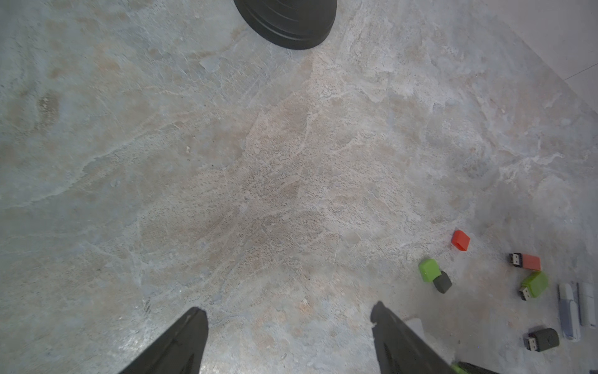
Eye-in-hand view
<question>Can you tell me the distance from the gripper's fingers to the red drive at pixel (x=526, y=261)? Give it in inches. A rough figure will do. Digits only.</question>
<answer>13</answer>
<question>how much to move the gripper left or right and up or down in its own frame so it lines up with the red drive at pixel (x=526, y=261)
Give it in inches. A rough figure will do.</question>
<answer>12 to the right, 4 down</answer>
